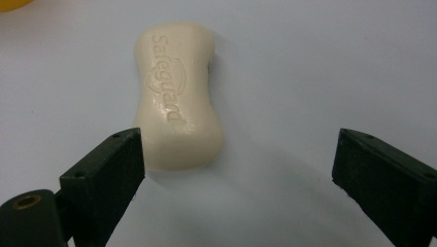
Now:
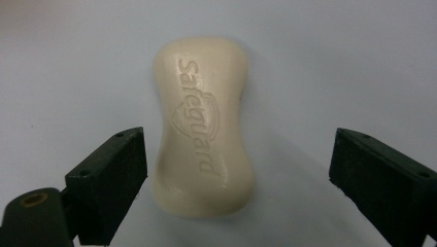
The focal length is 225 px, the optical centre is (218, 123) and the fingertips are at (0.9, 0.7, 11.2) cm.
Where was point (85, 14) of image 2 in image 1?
[80, 20]
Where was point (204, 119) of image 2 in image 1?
[172, 78]
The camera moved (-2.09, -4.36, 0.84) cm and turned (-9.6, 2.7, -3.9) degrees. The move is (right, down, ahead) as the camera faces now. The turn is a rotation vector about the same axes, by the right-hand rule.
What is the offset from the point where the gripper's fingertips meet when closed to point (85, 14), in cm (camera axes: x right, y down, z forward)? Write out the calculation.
Same point in image 1: (80, 20)
Lens distortion: small
Corrected for the turn = (80, 20) rotated by (9.6, -2.7, 3.9) degrees = (59, -46)
Shift in y = -46 − 14 = -60 px
Pixels from centre = -46 − 123 = -169 px
Depth = (focal length × move down − pixels from centre × move ahead) / shift = (225 × (-4.36) − (-169) × 0.84) / (-60) = (-981 − (-141.96)) / (-60) = -839.04 / (-60) = 14.0 cm
Right of the camera = (x − centre x) × depth / focal length = (85 − 218) × 14.0 / 225 = -8.3 cm
Down from the camera = (y − centre y) × depth / focal length = (14 − 123) × 14.0 / 225 = -6.8 cm
From the fingertips = (right, down, depth) − fingertips = (-8.3, -6.8, 14.0) − (0.9, 0.7, 11.2) = (-9.2, -7.5, 2.8) cm
Between the fingers? no
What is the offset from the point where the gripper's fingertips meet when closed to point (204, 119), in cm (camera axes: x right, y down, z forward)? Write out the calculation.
Same point in image 1: (172, 78)
Lens distortion: small
Corrected for the turn = (172, 78) rotated by (9.6, -2.7, 3.9) degrees = (163, 33)
Shift in y = 33 − 119 = -86 px
Pixels from centre = 33 − 123 = -90 px
Depth = (focal length × move down − pixels from centre × move ahead) / shift = (225 × (-4.36) − (-90) × 0.84) / (-86) = (-981 − (-75.6)) / (-86) = -905.4 / (-86) = 10.5 cm
Right of the camera = (x − centre x) × depth / focal length = (204 − 218) × 10.5 / 225 = -0.7 cm
Down from the camera = (y − centre y) × depth / focal length = (119 − 123) × 10.5 / 225 = -0.2 cm
From the fingertips = (right, down, depth) − fingertips = (-0.7, -0.2, 10.5) − (0.9, 0.7, 11.2) = (-1.6, -0.9, -0.7) cm
Between the fingers? maybe
